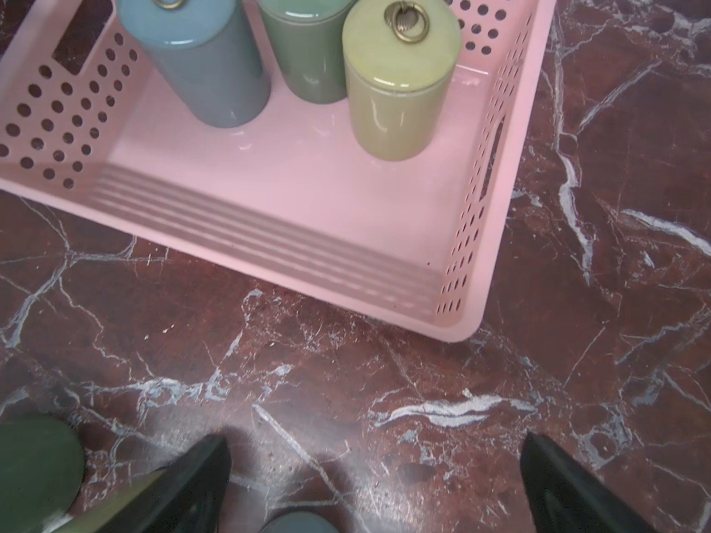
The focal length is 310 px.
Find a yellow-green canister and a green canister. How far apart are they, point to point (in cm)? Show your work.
Yellow-green canister: at (401, 39), depth ≈ 19.3 cm
Green canister: at (303, 24), depth ≈ 21.5 cm
Gap in the image plane ≈ 7.1 cm
Depth gap = 21.5 - 19.3 = 2.2 cm
Straight-line distance = √(gap in the image plane² + depth gap²) = √(7.1² + 2.2²) = 7.4 cm
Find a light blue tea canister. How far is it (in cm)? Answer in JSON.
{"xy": [195, 37], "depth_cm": 20.5}
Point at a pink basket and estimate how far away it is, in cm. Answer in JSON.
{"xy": [269, 197], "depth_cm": 27.7}
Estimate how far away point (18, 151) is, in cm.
21.7
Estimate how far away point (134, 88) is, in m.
0.28
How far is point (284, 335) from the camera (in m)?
0.26
